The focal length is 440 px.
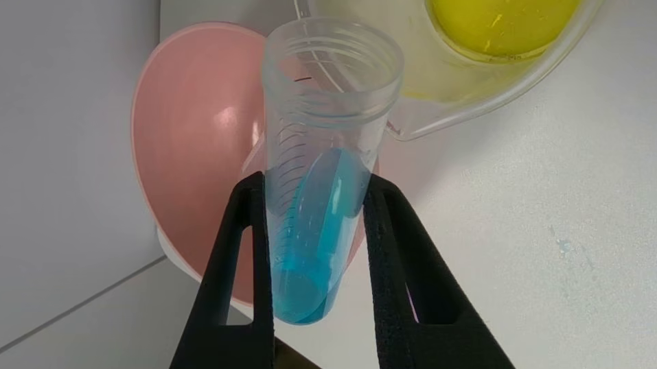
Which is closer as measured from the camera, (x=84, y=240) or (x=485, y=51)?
(x=485, y=51)

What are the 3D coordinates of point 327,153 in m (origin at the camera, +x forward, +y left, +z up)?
(0.108, 0.001, 0.007)

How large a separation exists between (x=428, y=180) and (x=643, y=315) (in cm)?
11.9

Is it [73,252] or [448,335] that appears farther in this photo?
[73,252]

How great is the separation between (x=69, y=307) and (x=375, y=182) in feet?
1.093

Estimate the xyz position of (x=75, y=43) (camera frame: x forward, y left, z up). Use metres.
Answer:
(0.266, 0.159, 0.089)

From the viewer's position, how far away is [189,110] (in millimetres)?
265

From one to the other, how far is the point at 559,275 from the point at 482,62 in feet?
0.379

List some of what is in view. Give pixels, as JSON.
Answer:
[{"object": "beaker", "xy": [450, 36]}]

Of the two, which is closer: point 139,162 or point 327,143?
point 327,143

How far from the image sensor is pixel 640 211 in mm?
212

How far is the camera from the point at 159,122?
0.843 feet

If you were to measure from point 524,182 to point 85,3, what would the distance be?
0.272 metres

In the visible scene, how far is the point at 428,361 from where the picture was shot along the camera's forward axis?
7.3 centimetres

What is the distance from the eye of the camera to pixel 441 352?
2.93 inches

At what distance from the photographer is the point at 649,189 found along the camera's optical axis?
0.680 feet

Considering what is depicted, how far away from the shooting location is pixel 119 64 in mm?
300

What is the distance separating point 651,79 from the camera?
195mm
